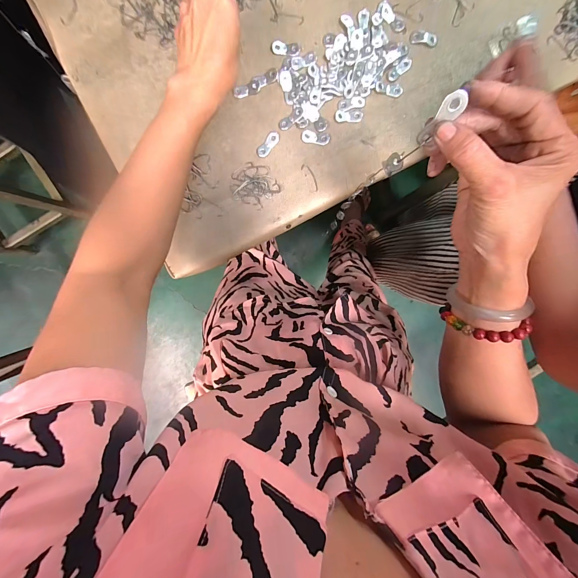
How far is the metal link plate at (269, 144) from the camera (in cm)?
38.0
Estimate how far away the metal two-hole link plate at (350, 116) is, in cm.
37.9
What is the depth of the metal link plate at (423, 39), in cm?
37.6
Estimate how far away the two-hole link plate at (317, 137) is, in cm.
38.0
